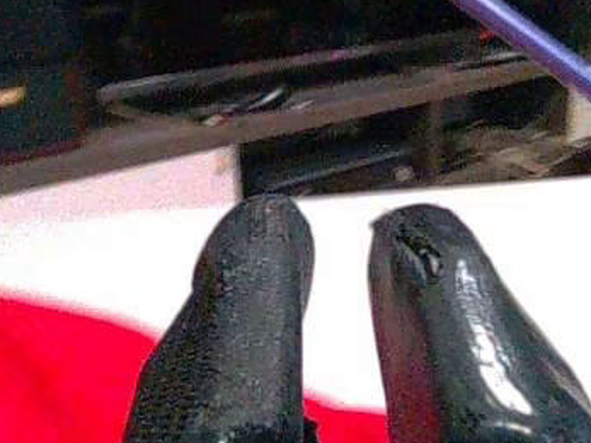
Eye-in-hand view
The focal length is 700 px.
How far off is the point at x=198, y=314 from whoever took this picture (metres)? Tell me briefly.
About 0.072 meters from the camera.
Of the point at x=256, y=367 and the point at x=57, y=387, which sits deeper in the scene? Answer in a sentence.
It would be the point at x=57, y=387.
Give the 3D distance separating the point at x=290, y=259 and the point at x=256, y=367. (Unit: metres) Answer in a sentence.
It's about 0.019 meters.
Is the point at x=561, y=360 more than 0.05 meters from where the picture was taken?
Yes
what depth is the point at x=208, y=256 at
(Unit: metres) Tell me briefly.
Maybe 0.083 meters.
